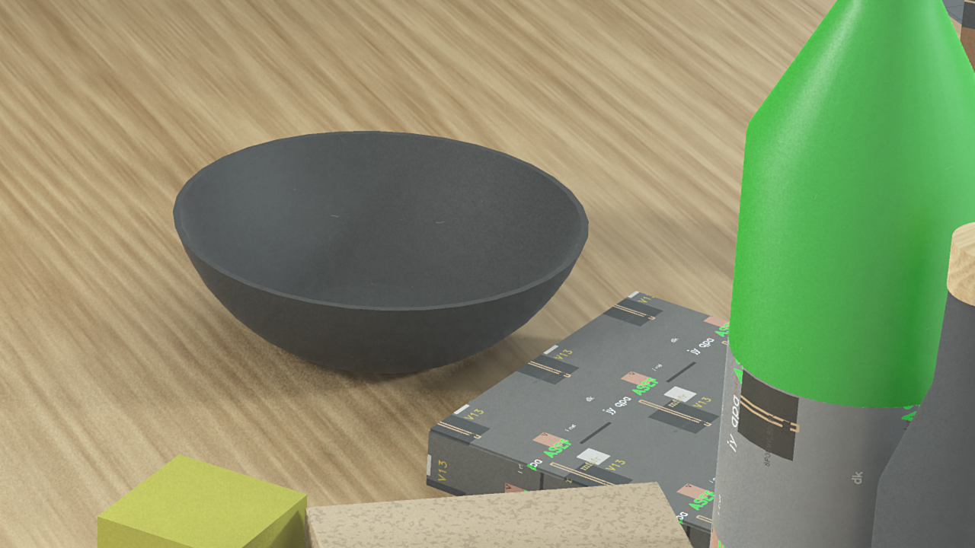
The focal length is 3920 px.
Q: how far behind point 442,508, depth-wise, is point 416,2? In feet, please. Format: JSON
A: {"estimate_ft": 1.9}
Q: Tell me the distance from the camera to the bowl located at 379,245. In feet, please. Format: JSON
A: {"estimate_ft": 5.7}
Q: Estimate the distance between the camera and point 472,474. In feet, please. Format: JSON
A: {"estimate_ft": 5.1}
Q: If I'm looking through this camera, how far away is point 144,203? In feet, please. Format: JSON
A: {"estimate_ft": 5.8}
